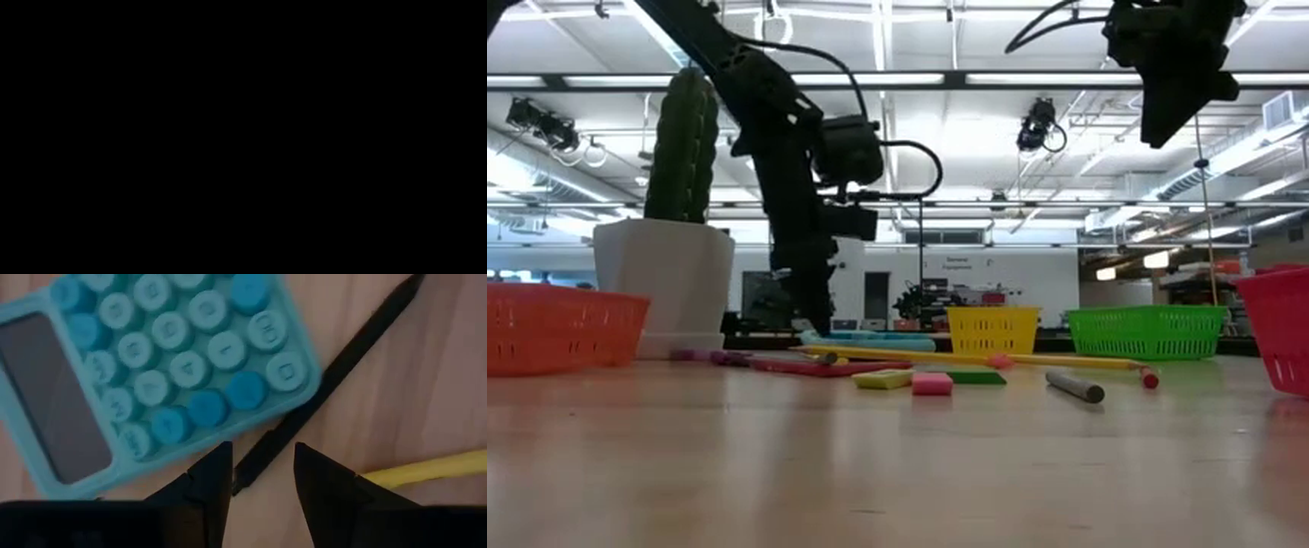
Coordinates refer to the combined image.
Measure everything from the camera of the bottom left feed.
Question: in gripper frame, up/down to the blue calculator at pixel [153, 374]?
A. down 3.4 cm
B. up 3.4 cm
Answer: B

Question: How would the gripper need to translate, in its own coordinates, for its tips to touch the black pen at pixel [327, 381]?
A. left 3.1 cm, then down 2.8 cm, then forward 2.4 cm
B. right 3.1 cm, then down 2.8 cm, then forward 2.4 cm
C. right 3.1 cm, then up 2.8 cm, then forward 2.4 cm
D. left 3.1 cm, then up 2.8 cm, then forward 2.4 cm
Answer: C

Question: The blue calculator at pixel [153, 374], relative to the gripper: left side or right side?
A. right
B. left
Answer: B

